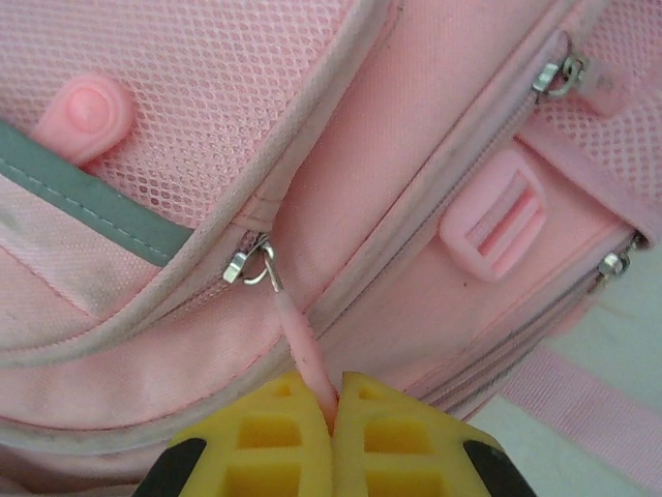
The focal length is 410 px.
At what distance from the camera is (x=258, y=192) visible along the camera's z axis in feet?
0.28

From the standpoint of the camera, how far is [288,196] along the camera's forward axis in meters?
0.10

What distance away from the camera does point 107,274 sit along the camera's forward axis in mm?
85

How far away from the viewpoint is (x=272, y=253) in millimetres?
93

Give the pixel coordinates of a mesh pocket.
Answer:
[208, 93]

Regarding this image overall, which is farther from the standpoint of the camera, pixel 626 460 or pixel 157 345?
pixel 626 460

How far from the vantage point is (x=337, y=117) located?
0.09m

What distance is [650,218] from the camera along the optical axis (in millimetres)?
112

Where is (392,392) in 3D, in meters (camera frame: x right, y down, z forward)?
(0.013, 0.029, 0.080)

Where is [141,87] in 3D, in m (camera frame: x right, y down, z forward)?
(-0.039, -0.033, 0.084)

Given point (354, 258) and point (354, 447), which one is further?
point (354, 258)

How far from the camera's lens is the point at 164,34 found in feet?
0.27

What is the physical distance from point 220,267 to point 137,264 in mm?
17

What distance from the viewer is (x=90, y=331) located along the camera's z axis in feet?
0.28

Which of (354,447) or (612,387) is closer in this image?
(354,447)

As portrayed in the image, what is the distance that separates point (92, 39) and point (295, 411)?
0.282 ft

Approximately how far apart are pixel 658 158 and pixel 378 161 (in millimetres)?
80

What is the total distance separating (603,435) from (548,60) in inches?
5.50
